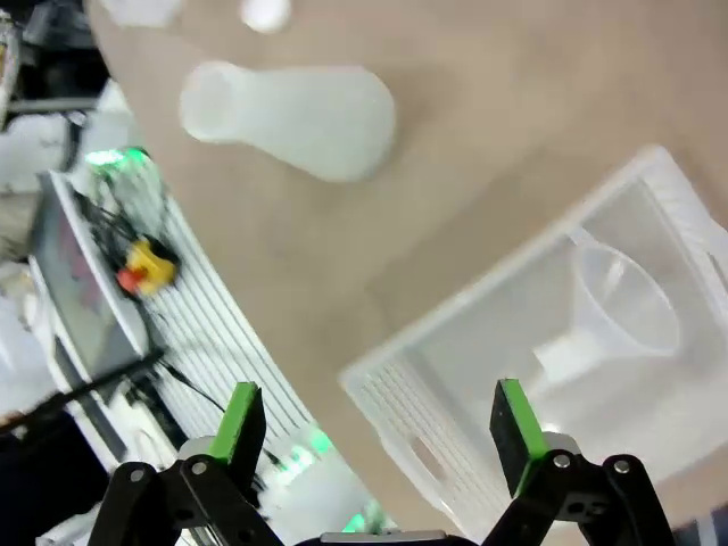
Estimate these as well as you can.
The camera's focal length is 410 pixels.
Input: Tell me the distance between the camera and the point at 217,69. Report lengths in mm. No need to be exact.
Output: Approximately 205 mm.
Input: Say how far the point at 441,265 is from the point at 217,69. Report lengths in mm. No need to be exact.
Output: Approximately 234 mm.
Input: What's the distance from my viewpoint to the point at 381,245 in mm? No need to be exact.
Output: Approximately 369 mm.
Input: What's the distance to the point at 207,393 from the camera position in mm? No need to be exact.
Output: Approximately 753 mm.
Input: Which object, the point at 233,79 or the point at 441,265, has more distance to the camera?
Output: The point at 441,265.
